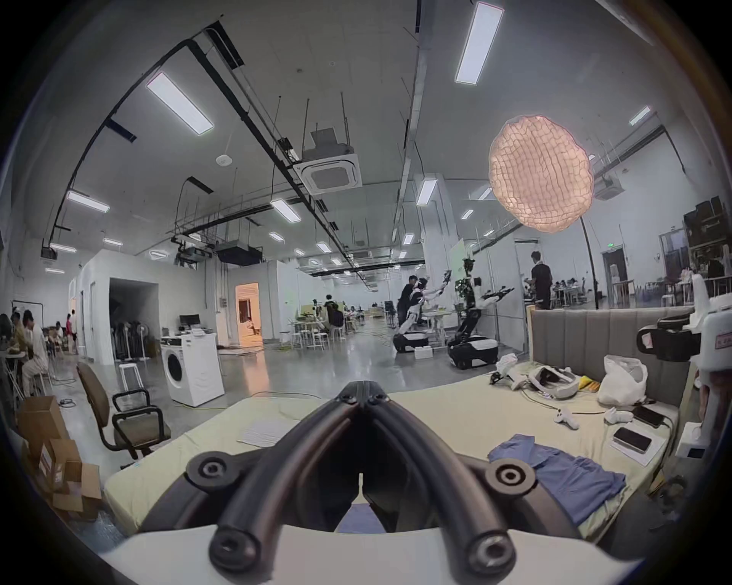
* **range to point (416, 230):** 7.53 m.
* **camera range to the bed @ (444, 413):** 0.85 m.
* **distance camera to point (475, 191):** 6.96 m.
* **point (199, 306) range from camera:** 6.16 m.
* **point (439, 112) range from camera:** 3.66 m.
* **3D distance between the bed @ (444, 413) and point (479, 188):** 8.55 m.
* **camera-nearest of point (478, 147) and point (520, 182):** Point (520, 182).
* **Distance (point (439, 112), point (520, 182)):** 4.27 m.
